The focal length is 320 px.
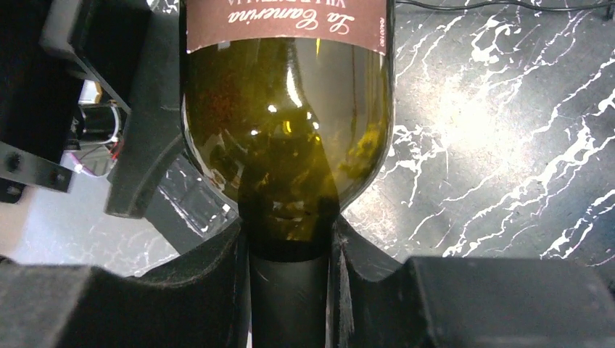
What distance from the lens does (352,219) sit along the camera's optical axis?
376 millimetres

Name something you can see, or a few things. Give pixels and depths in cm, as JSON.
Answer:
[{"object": "wine bottle", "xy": [286, 130], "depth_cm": 9.7}]

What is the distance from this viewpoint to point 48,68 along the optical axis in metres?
0.108

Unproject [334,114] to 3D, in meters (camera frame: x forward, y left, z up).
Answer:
(0.102, -0.009, 0.020)

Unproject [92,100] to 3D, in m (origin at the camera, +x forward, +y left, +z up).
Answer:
(0.448, 0.310, 0.111)

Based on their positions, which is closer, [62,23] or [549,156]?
[62,23]

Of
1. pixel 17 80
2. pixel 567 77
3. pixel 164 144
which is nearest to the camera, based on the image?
pixel 17 80

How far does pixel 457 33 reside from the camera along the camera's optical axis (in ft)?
1.022

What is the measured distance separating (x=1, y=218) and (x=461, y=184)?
0.764 meters

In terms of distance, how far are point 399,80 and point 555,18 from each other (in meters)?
0.146

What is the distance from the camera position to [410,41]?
1.066ft

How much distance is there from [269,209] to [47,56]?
3.64 inches

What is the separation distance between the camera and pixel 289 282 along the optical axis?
0.116 m

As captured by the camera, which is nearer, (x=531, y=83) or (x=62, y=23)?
(x=62, y=23)

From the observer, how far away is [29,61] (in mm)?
102

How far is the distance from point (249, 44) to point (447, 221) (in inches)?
12.51

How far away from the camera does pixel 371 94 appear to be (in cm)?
10.8

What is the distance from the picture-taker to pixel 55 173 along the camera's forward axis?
0.110 metres
